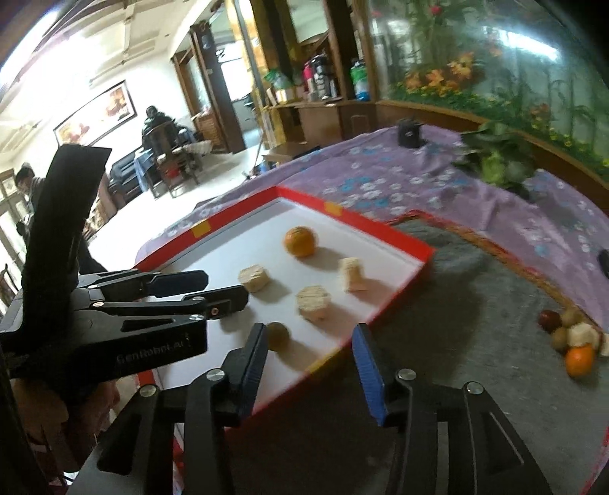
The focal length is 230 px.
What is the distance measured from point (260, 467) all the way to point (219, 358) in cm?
9.4

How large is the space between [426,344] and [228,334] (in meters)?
0.164

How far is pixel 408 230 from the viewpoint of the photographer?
24.9 cm

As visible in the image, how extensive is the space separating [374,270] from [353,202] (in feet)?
0.477

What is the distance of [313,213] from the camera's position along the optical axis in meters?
0.307

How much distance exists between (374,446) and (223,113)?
13.046 feet

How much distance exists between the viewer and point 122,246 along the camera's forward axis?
6.715 ft

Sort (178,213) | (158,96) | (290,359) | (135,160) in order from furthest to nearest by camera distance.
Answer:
(158,96) > (135,160) > (178,213) > (290,359)

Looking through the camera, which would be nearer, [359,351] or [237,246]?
[359,351]

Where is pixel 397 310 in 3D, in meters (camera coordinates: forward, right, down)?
(0.181, 0.075, 0.033)

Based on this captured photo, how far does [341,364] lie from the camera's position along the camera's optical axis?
0.525 ft

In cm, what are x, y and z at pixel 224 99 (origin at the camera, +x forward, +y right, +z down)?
(273.4, -125.2, -260.9)

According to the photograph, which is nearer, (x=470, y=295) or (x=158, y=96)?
(x=470, y=295)

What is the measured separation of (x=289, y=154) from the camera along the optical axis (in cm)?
136.7

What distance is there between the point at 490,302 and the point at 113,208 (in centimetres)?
460.2

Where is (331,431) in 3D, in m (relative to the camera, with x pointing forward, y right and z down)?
(0.131, 0.017, 0.109)

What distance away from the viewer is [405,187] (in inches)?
13.00

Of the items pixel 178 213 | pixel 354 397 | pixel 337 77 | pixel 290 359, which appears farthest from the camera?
pixel 178 213

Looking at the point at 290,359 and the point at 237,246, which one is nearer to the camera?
the point at 290,359

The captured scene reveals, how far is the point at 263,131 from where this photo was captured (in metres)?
2.010

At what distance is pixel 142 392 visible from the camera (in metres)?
0.062

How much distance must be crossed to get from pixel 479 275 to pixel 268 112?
2.223 metres

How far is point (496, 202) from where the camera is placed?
0.262m
